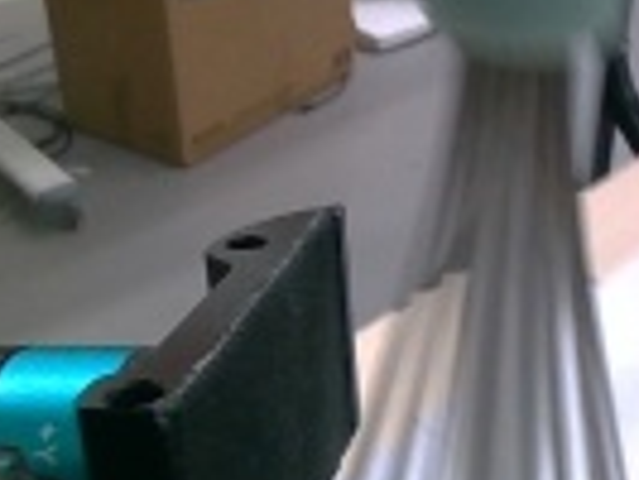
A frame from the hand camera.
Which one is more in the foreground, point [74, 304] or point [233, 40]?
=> Point [74, 304].
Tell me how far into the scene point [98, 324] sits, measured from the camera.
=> 1.6m.
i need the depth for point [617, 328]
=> 0.5m.
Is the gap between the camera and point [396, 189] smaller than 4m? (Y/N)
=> Y.
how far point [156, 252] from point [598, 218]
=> 1.2m.
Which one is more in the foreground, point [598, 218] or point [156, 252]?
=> Point [598, 218].
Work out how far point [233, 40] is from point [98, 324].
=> 0.6m.
